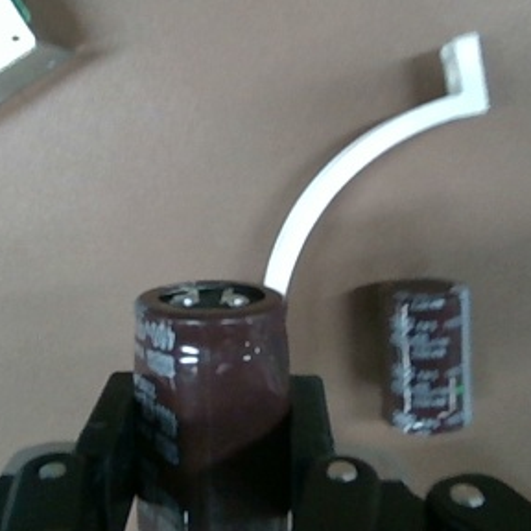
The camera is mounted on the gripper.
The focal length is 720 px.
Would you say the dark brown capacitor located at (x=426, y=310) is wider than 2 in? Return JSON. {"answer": false}
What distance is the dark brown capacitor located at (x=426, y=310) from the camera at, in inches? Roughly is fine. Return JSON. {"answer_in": 9}
